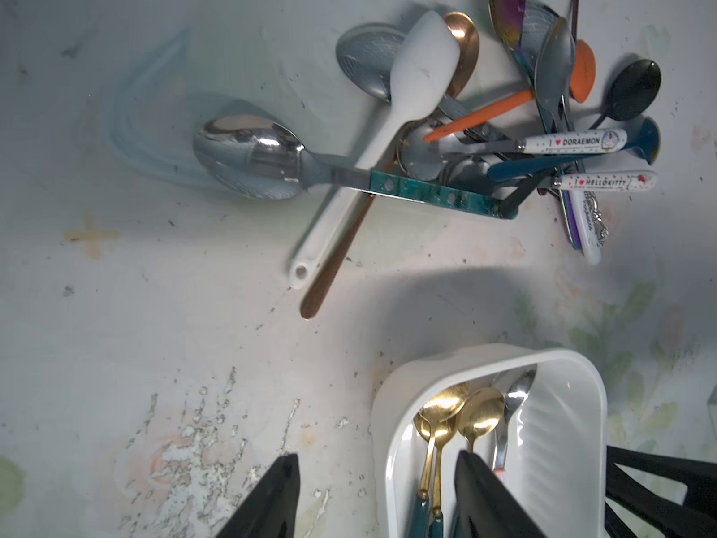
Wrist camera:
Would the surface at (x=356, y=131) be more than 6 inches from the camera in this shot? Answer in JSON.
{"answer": true}
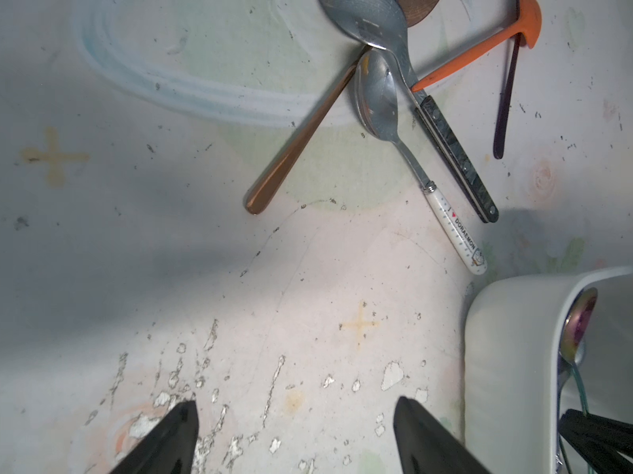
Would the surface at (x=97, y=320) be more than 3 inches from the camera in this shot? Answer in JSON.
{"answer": true}
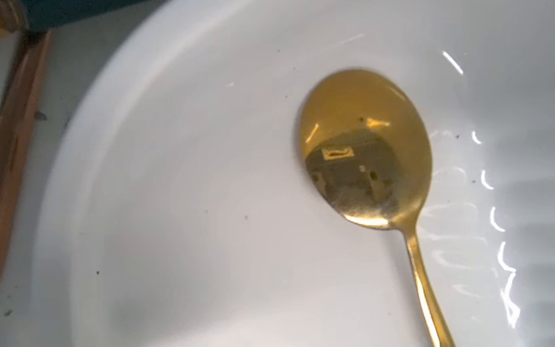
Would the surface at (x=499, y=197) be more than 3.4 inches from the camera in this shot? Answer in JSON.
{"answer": true}
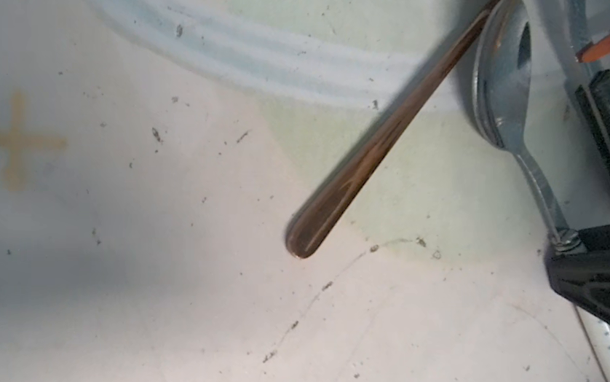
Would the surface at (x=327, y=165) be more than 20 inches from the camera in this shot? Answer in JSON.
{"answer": false}
